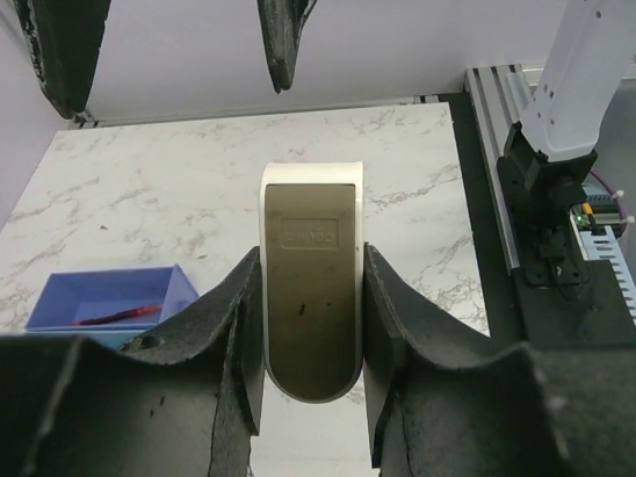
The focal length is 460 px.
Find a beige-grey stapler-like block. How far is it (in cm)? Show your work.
Pixel: (309, 201)
Endpoints: (311, 164), (311, 402)
Size in pixels = 402 − 164 = 238 px
True size ≈ 6.5 cm
Depth = focal length × true size ÷ size in pixels = 460 × 6.5 ÷ 238 = 12.6 cm
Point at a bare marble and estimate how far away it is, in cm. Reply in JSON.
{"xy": [139, 195], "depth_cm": 70.5}
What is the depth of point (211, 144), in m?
0.752
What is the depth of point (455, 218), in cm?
60.0
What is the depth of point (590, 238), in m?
0.553
